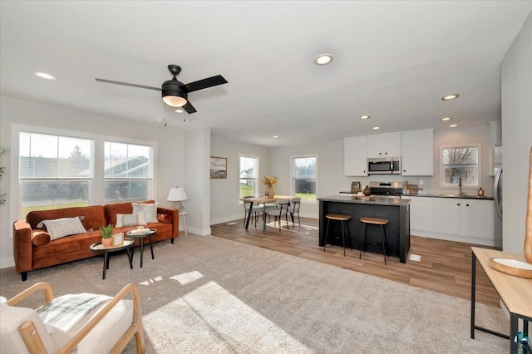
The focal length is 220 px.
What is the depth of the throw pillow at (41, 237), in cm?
298.8
